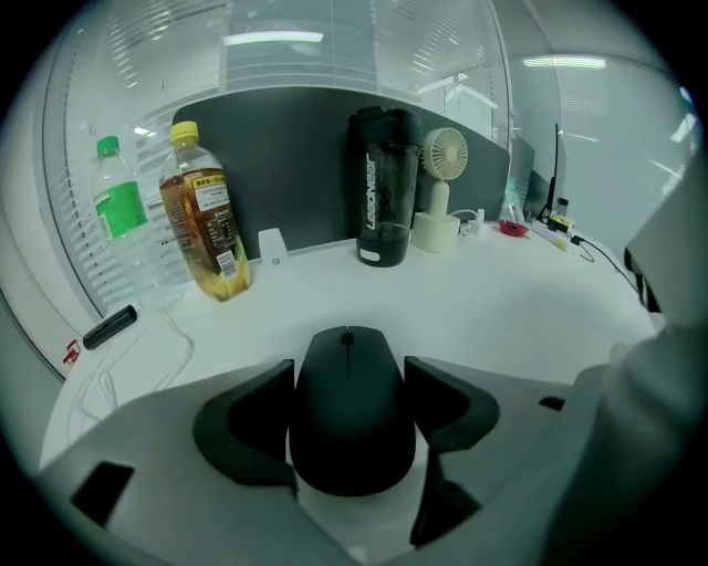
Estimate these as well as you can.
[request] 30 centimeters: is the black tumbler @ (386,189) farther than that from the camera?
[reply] no
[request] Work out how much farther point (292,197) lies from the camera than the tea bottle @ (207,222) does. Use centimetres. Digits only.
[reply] 8.3
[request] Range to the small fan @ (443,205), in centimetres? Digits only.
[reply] 26.9
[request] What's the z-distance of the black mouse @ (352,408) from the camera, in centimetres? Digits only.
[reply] 7.4
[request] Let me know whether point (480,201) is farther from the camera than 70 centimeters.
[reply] no
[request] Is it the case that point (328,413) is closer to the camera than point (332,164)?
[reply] yes
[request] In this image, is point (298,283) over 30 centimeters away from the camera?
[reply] no
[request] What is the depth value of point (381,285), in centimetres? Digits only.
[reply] 19.9
